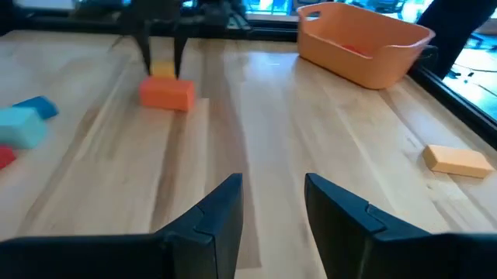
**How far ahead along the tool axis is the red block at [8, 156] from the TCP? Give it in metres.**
Still 0.119 m.

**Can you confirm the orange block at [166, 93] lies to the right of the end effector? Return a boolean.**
false

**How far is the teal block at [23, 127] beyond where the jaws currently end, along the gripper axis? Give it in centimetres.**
Estimated 13.3 cm.

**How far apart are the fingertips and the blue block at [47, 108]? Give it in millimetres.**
Looks like 305 mm.

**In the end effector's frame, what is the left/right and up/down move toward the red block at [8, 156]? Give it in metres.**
Move the gripper 0.242 m to the left and 0.041 m down.

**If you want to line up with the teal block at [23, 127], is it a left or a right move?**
From what I can see, left.

